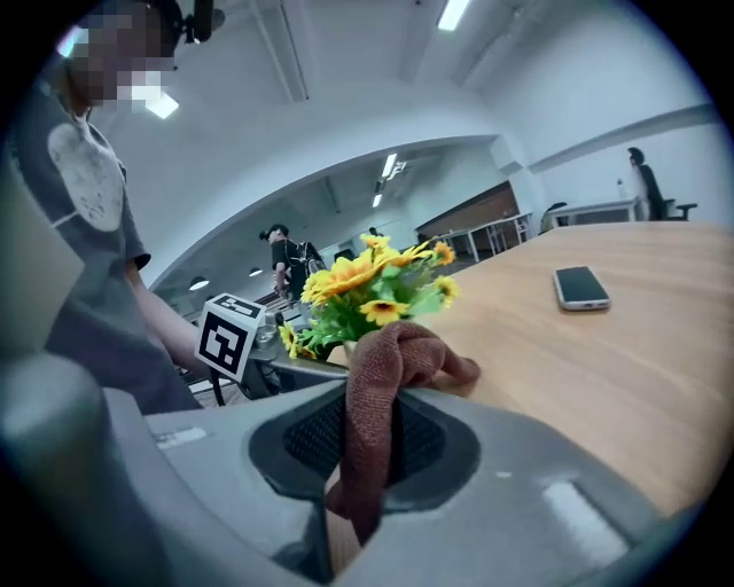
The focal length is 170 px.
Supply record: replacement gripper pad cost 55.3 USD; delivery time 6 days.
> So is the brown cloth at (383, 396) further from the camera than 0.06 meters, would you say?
yep
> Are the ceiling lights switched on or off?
The ceiling lights are switched on.
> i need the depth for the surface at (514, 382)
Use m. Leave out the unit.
0.13
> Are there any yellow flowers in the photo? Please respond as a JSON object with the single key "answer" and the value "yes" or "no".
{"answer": "yes"}
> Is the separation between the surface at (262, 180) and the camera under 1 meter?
nope
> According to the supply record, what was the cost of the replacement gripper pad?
55.3 USD
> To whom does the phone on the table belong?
The photo does not show who owns the phone.
